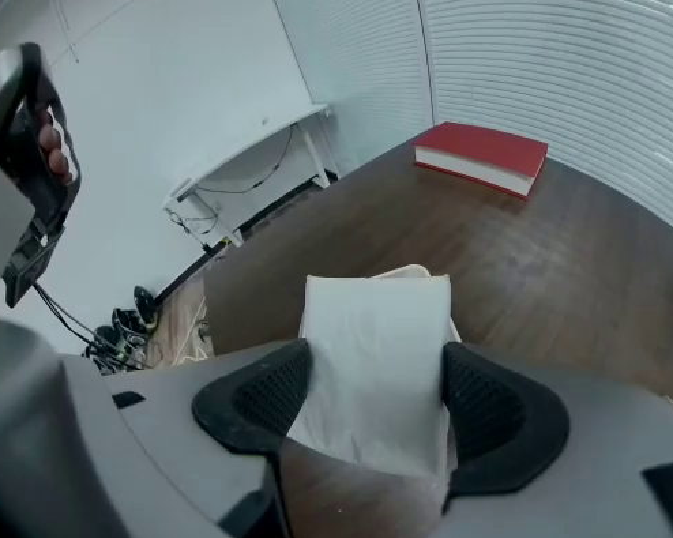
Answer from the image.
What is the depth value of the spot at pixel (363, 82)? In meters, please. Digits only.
0.776
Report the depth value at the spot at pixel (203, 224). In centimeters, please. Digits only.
156.7
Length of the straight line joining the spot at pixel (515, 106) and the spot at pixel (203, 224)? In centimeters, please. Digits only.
201.0
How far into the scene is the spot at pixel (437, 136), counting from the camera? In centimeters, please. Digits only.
38.8
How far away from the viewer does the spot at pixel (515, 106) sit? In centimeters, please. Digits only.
34.1
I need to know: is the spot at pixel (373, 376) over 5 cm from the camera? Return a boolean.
True
